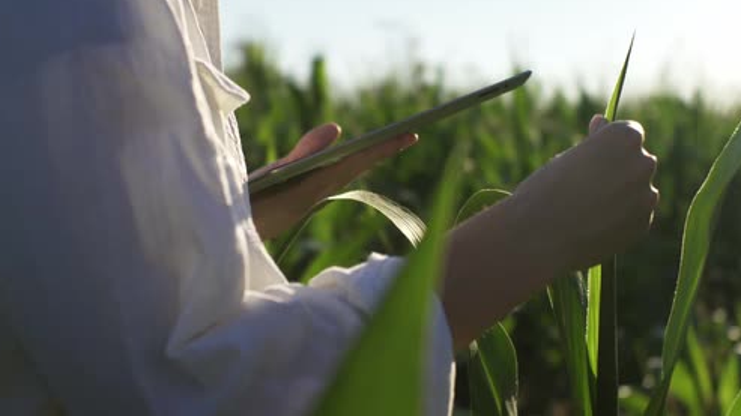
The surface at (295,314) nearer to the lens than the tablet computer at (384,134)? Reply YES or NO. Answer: YES
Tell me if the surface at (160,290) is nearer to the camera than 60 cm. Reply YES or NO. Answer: NO
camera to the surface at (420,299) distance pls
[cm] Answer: 69.5
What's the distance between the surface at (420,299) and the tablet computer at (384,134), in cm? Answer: 46.5
